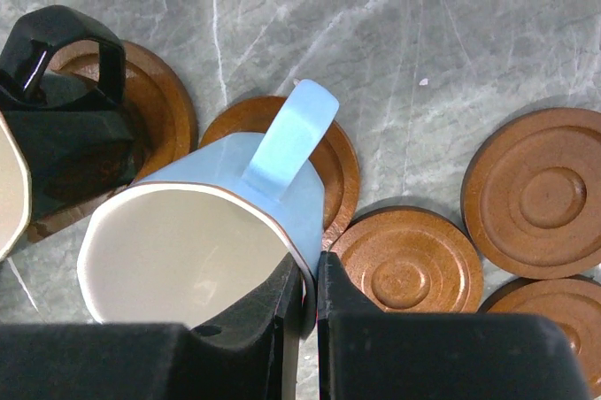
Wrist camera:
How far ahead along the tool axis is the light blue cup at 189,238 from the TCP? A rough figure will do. About 2 centimetres
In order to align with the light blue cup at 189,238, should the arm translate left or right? Left
